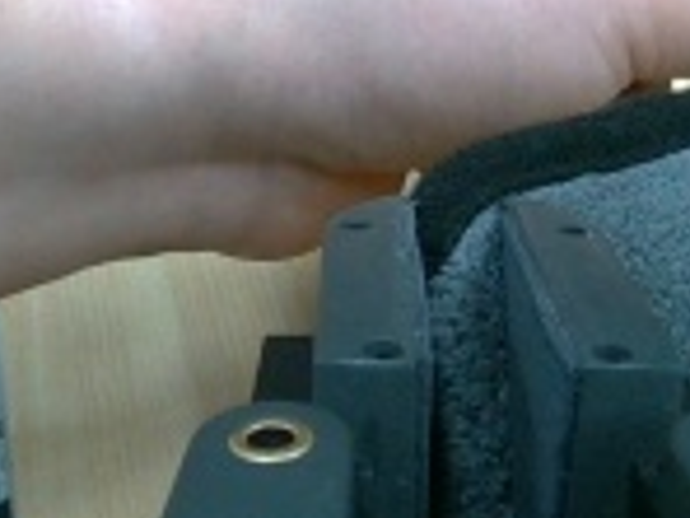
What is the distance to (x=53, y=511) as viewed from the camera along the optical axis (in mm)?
236

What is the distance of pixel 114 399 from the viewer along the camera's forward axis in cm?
25.7

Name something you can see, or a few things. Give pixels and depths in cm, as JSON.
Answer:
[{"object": "cloth", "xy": [459, 343], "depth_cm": 9.9}]

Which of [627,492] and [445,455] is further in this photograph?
[445,455]

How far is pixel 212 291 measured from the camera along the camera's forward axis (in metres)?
0.281

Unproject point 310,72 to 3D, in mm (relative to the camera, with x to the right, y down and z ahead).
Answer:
(-5, -27, 146)

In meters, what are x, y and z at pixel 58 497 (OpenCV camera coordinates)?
(-0.067, 0.055, 0.238)

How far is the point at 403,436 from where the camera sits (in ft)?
0.257

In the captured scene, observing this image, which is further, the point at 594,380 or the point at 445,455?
the point at 445,455

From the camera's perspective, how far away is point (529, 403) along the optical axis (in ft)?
0.289

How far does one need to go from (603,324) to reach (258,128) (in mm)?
83

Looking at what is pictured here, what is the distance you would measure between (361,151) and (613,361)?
0.088 meters

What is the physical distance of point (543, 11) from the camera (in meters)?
0.147

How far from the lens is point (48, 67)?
0.141 meters

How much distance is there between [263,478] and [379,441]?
0.014 meters

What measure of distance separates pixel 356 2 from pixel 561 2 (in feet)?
0.099

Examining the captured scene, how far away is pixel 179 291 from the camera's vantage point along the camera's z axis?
0.280 metres
